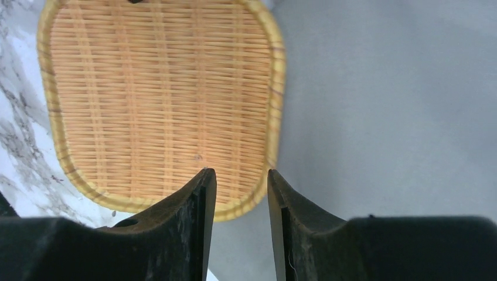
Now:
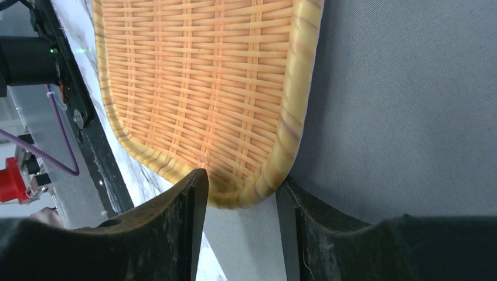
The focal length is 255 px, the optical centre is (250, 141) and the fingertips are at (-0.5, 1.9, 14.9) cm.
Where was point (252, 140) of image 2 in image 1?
[242, 175]
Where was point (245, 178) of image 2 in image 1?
[241, 197]
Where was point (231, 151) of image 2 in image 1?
[225, 184]
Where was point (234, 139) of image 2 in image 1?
[226, 176]
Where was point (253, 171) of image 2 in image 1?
[246, 192]
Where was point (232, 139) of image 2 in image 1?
[224, 176]
